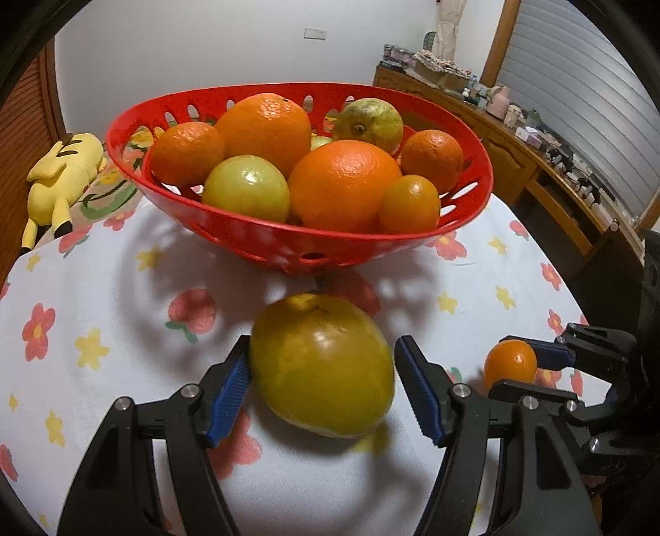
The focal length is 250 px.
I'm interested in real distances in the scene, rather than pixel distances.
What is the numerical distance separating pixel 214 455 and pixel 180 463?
7.2 cm

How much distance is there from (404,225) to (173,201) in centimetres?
9.8

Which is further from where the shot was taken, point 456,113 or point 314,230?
point 456,113

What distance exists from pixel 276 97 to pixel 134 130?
99mm

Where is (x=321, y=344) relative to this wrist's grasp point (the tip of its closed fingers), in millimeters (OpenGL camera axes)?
(-2, 10, 44)

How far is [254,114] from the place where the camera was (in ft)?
0.44

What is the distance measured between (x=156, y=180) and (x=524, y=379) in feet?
0.76

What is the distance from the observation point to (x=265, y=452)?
0.336 ft

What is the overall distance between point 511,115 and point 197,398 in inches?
69.90

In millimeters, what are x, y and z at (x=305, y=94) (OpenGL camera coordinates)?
(-22, 183, -210)

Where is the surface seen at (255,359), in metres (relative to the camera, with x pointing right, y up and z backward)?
(-0.029, -0.034, -0.095)

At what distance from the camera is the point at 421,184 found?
0.375 ft

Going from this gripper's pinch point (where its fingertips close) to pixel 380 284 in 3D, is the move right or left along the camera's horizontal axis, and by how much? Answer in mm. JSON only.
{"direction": "right", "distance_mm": 37}

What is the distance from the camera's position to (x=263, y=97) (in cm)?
14.0

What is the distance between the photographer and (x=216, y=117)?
0.584 feet

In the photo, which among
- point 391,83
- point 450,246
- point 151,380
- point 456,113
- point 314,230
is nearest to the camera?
point 314,230

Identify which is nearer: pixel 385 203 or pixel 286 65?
pixel 385 203

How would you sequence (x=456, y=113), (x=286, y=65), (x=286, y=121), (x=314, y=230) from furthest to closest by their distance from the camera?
(x=286, y=65), (x=456, y=113), (x=286, y=121), (x=314, y=230)

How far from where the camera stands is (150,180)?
0.11 metres

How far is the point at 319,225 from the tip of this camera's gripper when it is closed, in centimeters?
6.1

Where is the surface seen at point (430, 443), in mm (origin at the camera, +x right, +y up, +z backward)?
(60, -99, -116)

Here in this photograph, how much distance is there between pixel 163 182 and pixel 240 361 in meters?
0.11

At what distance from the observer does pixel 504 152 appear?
3.167ft

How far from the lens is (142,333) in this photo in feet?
0.41

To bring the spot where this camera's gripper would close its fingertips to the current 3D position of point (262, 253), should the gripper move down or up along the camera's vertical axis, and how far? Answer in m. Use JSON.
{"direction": "up", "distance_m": 0.043}

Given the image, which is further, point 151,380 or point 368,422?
point 151,380

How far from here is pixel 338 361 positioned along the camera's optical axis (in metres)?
0.09
